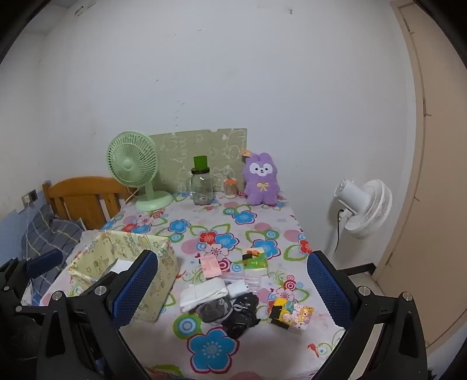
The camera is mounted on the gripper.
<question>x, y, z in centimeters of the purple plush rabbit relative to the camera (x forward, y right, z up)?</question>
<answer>(67.9, 10.8, 10.7)</answer>
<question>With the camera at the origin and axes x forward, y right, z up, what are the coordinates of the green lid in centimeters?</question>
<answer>(64.3, -11.6, 14.6)</answer>
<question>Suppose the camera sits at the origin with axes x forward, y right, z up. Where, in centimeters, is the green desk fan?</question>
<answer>(53.5, -34.1, 14.5)</answer>
